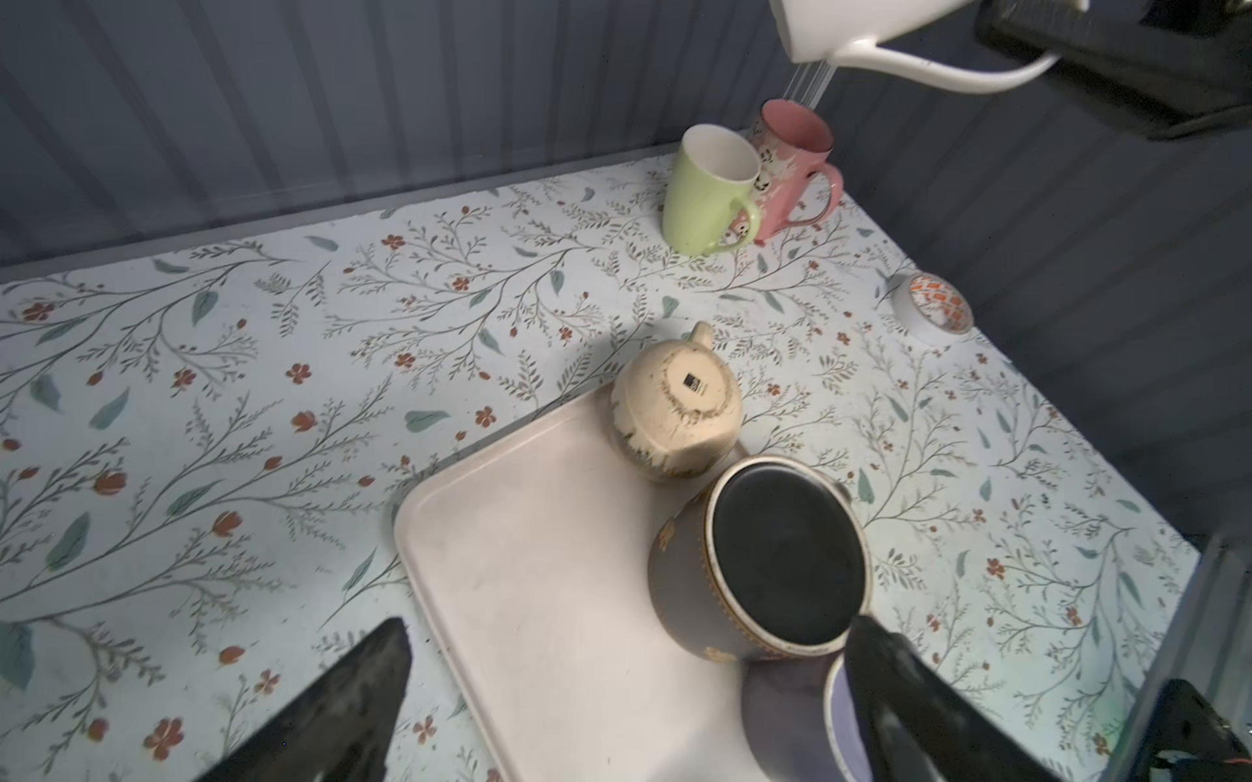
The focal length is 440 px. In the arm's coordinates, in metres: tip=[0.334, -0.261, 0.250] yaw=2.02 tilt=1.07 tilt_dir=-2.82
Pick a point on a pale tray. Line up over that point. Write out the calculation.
Pale tray: at (523, 533)
Going straight down, the gripper lands at: (544, 678)
Gap right in the image ≈ -0.024 m
Gap up in the image ≈ 0.085 m
Image right, in the arm's axes = (cos(yaw), sin(yaw)) = (cos(2.02), sin(2.02)) = (-0.434, 0.901)
Image up, in the arm's axes = (-sin(yaw), cos(yaw)) = (-0.901, -0.434)
Move = gap right × image right + gap up × image up = -0.024 × (-0.434, 0.901) + 0.085 × (-0.901, -0.434) = (-0.066, -0.059) m
Goal = tip + move = (0.334, -0.261) + (-0.066, -0.059) = (0.268, -0.320) m
Length of the move = √((-0.066)² + (-0.059)²) = 0.089 m
Lined up to begin with (within 0.02 m)? 0.089 ≥ 0.02, so no
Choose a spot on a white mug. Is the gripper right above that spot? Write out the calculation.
White mug: at (836, 30)
Going straight down, the gripper lands at: (544, 678)
Gap right in the image ≈ 0.073 m
Gap up in the image ≈ 0.193 m
Image right, in the arm's axes = (cos(yaw), sin(yaw)) = (cos(2.02), sin(2.02)) = (-0.434, 0.901)
Image up, in the arm's axes = (-sin(yaw), cos(yaw)) = (-0.901, -0.434)
Move = gap right × image right + gap up × image up = 0.073 × (-0.434, 0.901) + 0.193 × (-0.901, -0.434) = (-0.206, -0.018) m
Goal = tip + move = (0.334, -0.261) + (-0.206, -0.018) = (0.128, -0.279) m
Length of the move = √((-0.206)² + (-0.018)²) = 0.207 m
Lined up (within 0.02 m)? 0.207 ≥ 0.02, so no
